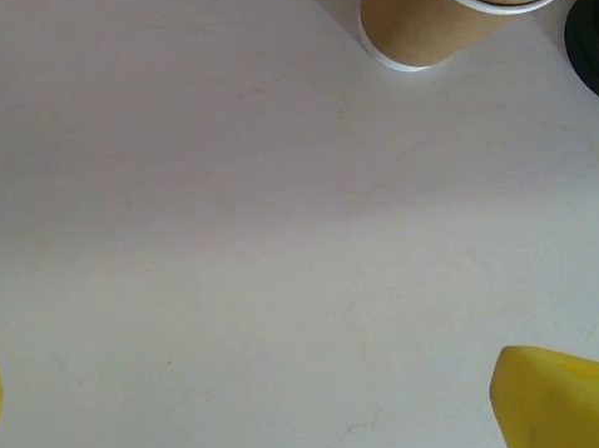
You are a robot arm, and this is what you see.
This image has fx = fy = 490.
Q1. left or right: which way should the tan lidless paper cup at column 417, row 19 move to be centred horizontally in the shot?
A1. left

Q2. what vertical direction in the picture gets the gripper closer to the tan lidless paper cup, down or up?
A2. up

